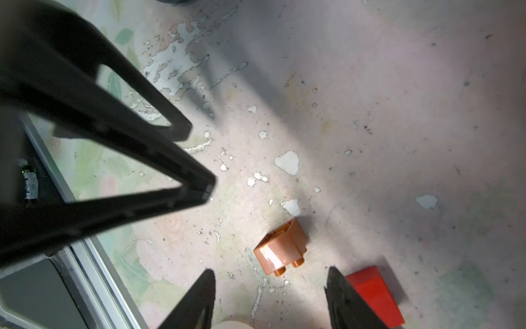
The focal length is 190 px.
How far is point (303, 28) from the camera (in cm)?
14.9
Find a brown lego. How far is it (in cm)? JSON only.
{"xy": [280, 250], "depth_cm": 13.3}
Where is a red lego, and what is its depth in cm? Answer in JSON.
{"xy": [366, 280], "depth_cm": 13.1}
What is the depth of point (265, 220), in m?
0.166
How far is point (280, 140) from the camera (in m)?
0.159
